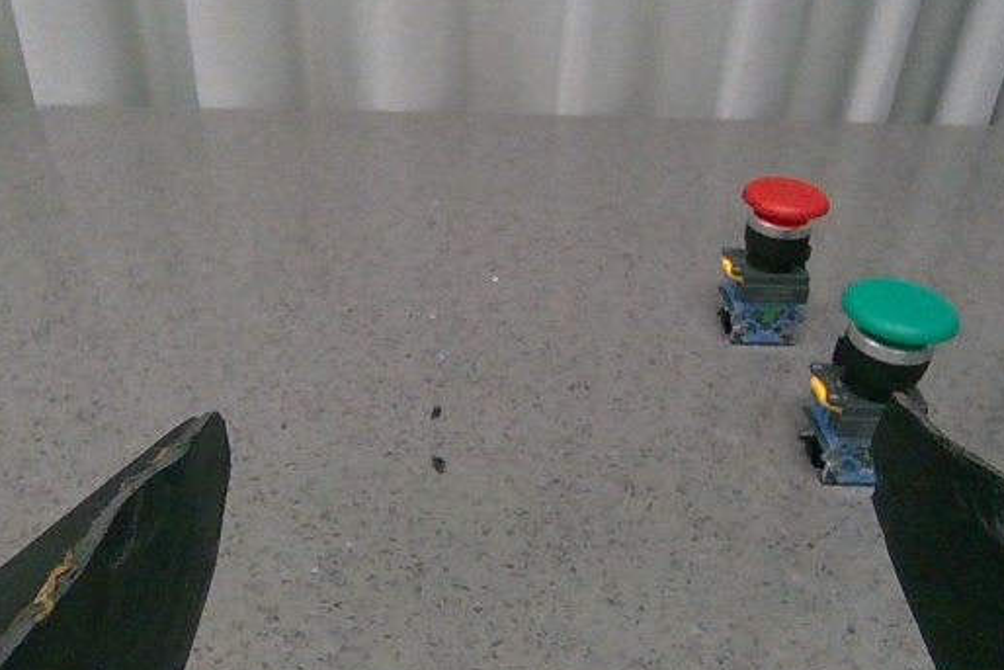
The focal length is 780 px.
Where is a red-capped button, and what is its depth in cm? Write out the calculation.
Position in the image: (786, 202)
Edge pixels: (745, 201), (829, 201)
Apparent size = 829 - 745 = 84 px
True size ~ 3.7 cm
Depth = focal length * true size / apparent size = 780 * 3.7 / 84 = 34.4 cm
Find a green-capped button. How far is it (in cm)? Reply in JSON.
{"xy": [899, 313], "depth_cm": 27.2}
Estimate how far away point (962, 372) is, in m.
0.366
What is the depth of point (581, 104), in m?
0.676
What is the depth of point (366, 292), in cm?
42.7
